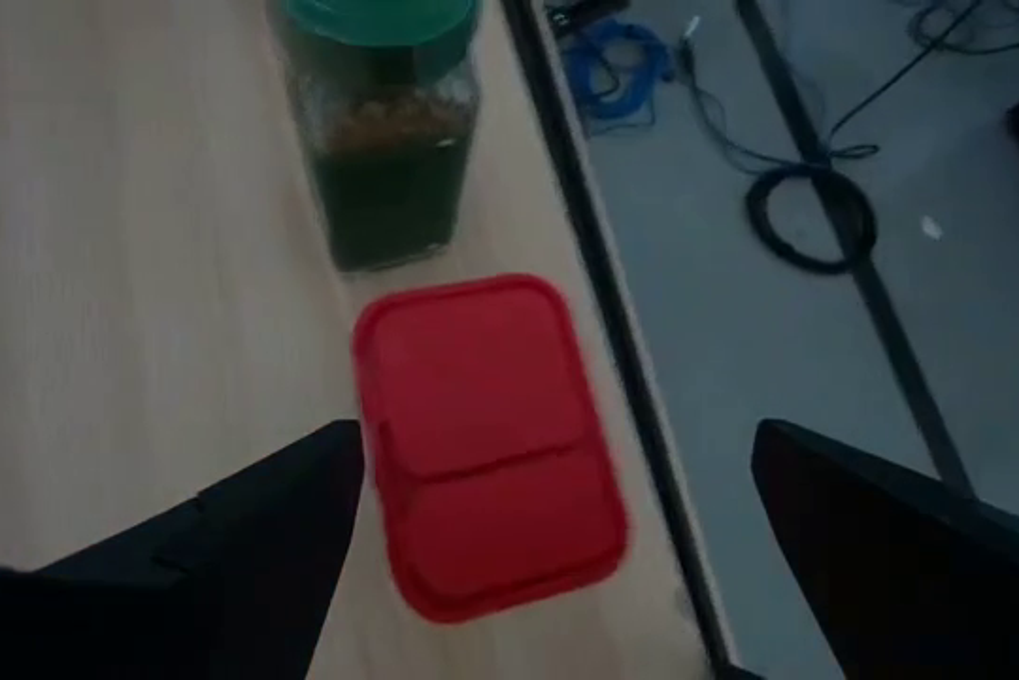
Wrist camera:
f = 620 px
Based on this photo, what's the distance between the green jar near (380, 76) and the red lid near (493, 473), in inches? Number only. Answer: 3.3
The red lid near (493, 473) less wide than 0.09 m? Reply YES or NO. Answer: YES.
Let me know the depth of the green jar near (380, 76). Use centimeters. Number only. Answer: 12.5
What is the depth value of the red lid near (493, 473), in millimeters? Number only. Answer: 123
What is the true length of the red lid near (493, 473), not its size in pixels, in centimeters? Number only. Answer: 6.6
